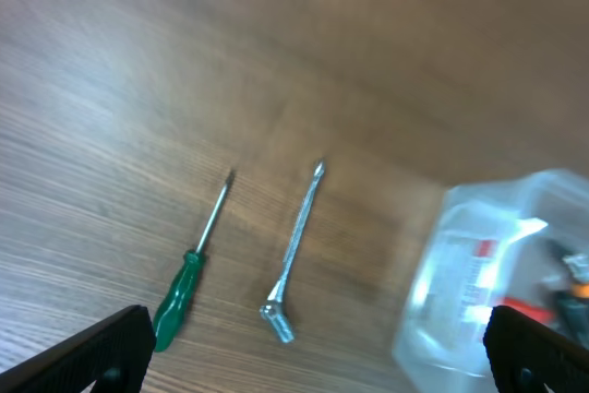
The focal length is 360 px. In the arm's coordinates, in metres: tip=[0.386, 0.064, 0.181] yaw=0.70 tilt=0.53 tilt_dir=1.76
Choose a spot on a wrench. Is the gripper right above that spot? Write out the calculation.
Wrench: pixel (272, 311)
Where the gripper would land: (254, 240)
Error right in the image ≈ 0.013 m
Error up in the image ≈ -0.054 m
Image right, in the arm's axes = (cos(yaw), sin(yaw)) = (cos(0.70), sin(0.70)) = (0.765, 0.644)
Image up, in the arm's axes = (-sin(yaw), cos(yaw)) = (-0.644, 0.765)
Move = error right × image right + error up × image up = 0.013 × (0.765, 0.644) + (-0.054) × (-0.644, 0.765) = (0.045, -0.033) m
New position = tip + move = (0.386, 0.064) + (0.045, -0.033) = (0.431, 0.031) m
Length of the move = √(0.045² + (-0.033)²) = 0.056 m
Lined up (within 0.02 m)? 0.056 ≥ 0.02, so no
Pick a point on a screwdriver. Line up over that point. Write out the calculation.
Screwdriver: pixel (167, 322)
Where the gripper would land: (254, 240)
Error right in the image ≈ -0.061 m
Error up in the image ≈ -0.056 m
Image right, in the arm's axes = (cos(yaw), sin(yaw)) = (cos(0.70), sin(0.70)) = (0.765, 0.644)
Image up, in the arm's axes = (-sin(yaw), cos(yaw)) = (-0.644, 0.765)
Move = error right × image right + error up × image up = -0.061 × (0.765, 0.644) + (-0.056) × (-0.644, 0.765) = (-0.011, -0.082) m
New position = tip + move = (0.386, 0.064) + (-0.011, -0.082) = (0.375, -0.018) m
Length of the move = √((-0.011)² + (-0.082)²) = 0.083 m
Already lined up (within 0.02 m)? 0.083 ≥ 0.02, so no
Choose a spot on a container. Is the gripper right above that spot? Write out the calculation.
Container: pixel (488, 263)
Where the gripper would land: (254, 240)
Error right in the image ≈ 0.137 m
Error up in the image ≈ -0.007 m
Image right, in the arm's axes = (cos(yaw), sin(yaw)) = (cos(0.70), sin(0.70)) = (0.765, 0.644)
Image up, in the arm's axes = (-sin(yaw), cos(yaw)) = (-0.644, 0.765)
Move = error right × image right + error up × image up = 0.137 × (0.765, 0.644) + (-0.007) × (-0.644, 0.765) = (0.109, 0.083) m
New position = tip + move = (0.386, 0.064) + (0.109, 0.083) = (0.495, 0.147) m
Length of the move = √(0.109² + 0.083²) = 0.137 m
Lined up (within 0.02 m)? 0.137 ≥ 0.02, so no
